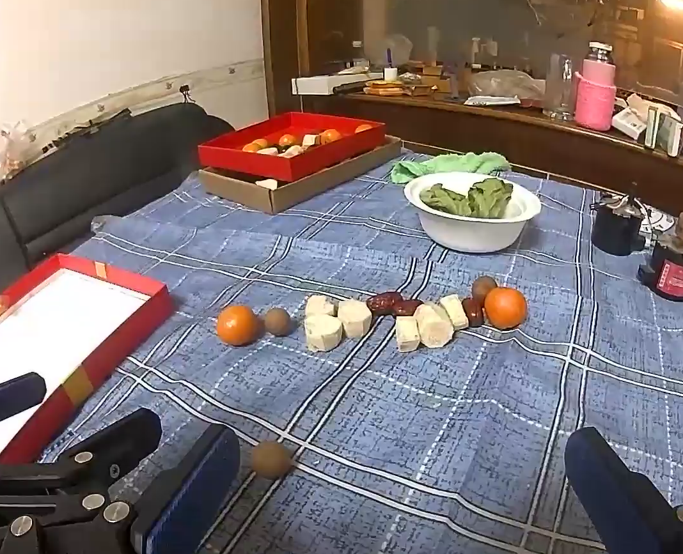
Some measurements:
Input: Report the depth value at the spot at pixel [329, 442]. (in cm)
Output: 22.3
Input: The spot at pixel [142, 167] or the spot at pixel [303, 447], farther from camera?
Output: spot at pixel [142, 167]
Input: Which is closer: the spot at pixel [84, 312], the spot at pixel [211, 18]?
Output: spot at pixel [84, 312]
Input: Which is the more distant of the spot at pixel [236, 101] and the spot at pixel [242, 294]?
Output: spot at pixel [236, 101]
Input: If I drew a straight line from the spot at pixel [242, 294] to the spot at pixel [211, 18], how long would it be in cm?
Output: 159.5
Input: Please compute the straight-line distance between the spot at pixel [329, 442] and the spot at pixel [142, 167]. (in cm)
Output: 132.5
